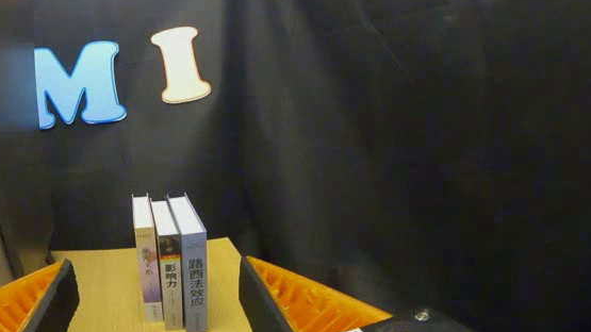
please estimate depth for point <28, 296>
That's 3.7 in.
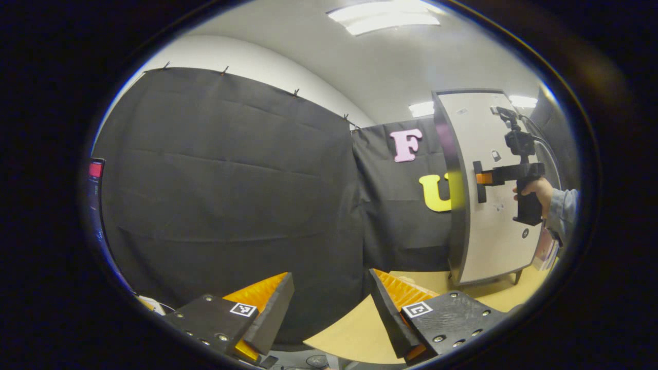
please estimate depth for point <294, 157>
That's 44.4 in.
